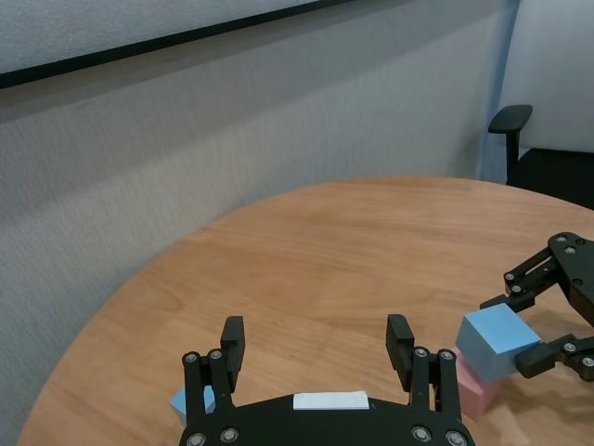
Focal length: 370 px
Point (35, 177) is 0.153 meters above the table.
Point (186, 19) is 0.261 meters above the table.
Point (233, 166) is 0.061 meters above the table.
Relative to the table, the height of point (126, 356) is 0.000 meters.
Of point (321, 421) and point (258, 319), point (258, 319) is lower.
